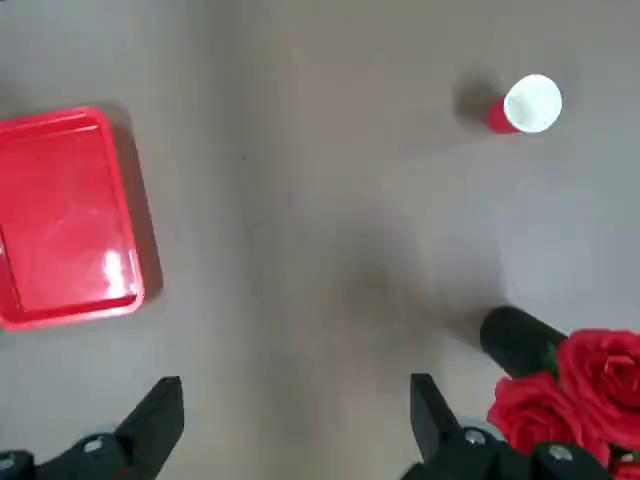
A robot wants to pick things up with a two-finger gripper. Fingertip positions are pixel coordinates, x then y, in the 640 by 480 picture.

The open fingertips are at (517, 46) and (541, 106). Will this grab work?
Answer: No

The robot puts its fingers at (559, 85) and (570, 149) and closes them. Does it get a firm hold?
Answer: No

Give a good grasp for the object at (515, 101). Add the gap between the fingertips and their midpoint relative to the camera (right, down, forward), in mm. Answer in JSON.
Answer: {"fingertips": [[510, 80], [535, 138]], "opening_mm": 90, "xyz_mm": [289, -189, 551]}

